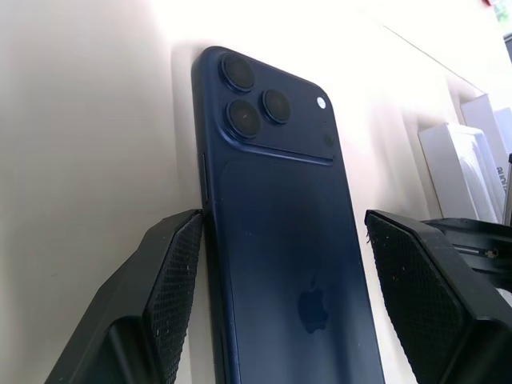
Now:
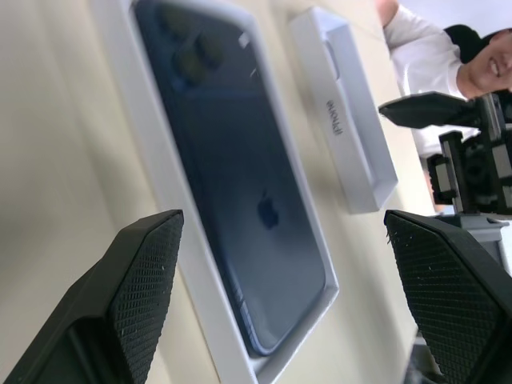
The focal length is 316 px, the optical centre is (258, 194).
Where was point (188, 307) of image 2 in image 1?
hidden
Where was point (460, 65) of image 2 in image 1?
out of view
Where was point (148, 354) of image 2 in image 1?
on the gripper
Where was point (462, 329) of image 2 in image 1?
on the gripper
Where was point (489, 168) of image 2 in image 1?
out of view
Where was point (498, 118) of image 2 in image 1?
out of view
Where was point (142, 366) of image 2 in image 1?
on the gripper
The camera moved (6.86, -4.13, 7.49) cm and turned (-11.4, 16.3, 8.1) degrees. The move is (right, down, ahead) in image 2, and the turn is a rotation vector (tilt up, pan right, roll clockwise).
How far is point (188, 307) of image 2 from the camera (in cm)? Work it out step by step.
Match in image 1: hidden, so can't triangulate
Depth ≈ 12.6 cm
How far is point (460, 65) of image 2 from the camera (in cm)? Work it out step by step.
Match in image 1: out of view, so can't triangulate
Depth ≈ 95.6 cm
